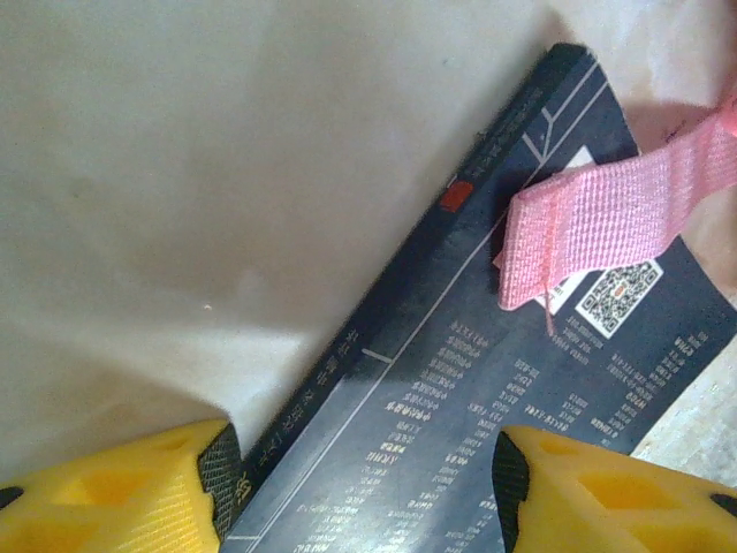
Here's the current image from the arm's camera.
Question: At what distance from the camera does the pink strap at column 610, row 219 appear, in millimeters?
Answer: Approximately 100 mm

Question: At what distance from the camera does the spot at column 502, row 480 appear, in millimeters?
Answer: Approximately 88 mm

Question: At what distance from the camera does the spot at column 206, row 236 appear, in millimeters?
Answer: Approximately 70 mm

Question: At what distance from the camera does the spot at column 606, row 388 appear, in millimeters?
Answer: Approximately 141 mm

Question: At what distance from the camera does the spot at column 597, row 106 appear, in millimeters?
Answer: Approximately 86 mm

